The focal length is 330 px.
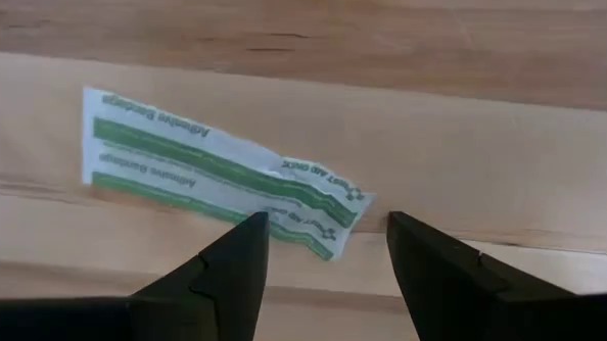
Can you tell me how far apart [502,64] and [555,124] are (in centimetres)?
2.5

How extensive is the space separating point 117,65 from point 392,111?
0.241 ft

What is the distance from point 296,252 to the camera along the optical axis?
0.125 meters

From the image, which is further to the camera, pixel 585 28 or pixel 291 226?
pixel 291 226

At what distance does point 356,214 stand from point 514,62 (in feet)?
0.204

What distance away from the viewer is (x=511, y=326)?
5.3 cm

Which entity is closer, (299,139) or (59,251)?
(299,139)

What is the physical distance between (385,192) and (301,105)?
0.130 ft

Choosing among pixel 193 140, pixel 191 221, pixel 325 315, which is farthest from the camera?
pixel 325 315

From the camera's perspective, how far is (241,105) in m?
0.090

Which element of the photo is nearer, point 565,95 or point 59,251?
point 565,95

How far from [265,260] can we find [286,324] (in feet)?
0.254

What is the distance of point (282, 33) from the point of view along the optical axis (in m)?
0.078

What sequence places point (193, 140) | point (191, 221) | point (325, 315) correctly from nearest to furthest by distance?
point (193, 140), point (191, 221), point (325, 315)

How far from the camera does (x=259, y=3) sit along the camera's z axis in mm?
74

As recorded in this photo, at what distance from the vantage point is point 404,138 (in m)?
0.093

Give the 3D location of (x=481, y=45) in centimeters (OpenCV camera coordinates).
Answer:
(4.2, -3.0, 7.7)

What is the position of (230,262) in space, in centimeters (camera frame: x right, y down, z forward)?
(-1.5, 2.0, 7.0)

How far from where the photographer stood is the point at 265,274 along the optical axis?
0.097 meters

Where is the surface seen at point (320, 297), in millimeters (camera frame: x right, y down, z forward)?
(7, 55, 142)

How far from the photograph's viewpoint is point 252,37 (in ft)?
0.259

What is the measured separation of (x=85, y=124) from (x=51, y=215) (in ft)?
0.161

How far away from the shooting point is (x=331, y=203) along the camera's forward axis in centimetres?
11.0
